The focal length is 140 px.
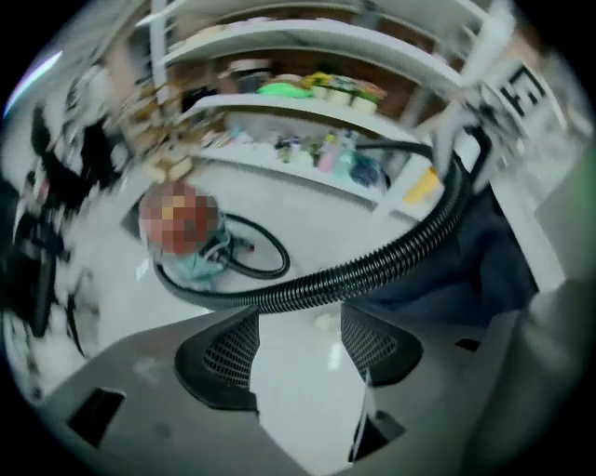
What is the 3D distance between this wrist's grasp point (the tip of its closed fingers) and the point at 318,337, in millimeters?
604

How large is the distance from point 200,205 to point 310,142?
0.908m

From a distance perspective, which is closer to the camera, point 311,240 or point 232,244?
point 232,244

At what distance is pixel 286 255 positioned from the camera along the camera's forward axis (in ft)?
2.210

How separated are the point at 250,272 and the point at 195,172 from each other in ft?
4.153

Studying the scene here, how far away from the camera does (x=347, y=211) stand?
100.7 cm

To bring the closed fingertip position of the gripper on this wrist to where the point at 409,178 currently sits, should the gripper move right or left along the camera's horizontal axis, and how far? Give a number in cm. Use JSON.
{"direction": "right", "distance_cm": 64.4}

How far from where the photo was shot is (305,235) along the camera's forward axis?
2.791 feet

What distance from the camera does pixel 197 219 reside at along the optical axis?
379mm

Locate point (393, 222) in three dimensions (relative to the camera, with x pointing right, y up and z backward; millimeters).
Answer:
(731, 118, -1012)

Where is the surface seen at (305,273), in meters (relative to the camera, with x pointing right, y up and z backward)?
(0.020, -0.190, -0.718)

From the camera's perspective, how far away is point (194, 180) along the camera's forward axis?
1.007 m

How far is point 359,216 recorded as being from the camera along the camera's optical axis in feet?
3.288

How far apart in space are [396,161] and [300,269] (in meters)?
1.328

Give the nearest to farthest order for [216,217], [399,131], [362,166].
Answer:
1. [216,217]
2. [399,131]
3. [362,166]

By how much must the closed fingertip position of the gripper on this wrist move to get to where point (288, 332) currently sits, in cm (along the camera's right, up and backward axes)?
(-7.0, -37.4, -45.1)

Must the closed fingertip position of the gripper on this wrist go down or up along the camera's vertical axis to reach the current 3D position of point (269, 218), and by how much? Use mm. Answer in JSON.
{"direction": "up", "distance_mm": 180}

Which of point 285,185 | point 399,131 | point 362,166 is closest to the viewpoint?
point 399,131

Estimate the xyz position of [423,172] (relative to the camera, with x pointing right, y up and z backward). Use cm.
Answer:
(71.8, 38.7, -63.9)

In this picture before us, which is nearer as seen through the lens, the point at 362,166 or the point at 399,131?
the point at 399,131

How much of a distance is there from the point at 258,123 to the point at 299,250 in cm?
141.0

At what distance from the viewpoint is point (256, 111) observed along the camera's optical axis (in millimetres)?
1128

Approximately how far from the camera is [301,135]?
1.222m

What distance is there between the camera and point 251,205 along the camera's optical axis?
36.73 inches

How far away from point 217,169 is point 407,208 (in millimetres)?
1617

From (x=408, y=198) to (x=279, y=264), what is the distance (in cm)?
99.1
